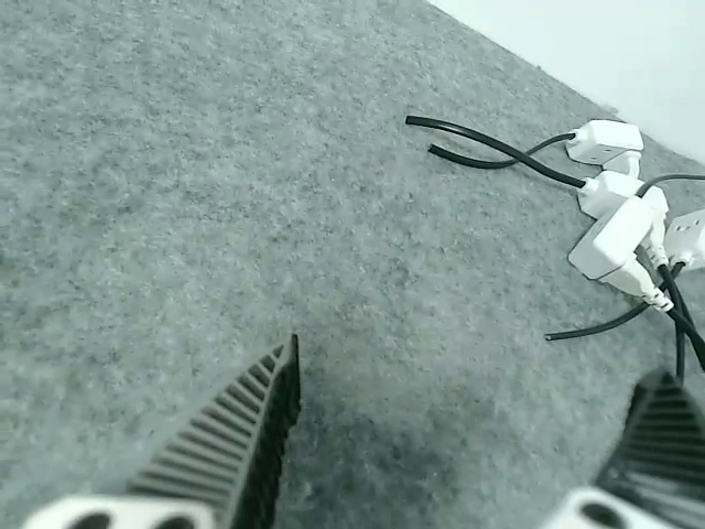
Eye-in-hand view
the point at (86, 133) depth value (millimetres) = 202
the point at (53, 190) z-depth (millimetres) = 185
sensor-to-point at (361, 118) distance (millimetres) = 284
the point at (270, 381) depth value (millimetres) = 107
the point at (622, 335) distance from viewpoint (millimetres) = 285
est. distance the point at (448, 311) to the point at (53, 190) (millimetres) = 174
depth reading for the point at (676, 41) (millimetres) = 378
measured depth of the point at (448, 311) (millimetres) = 239
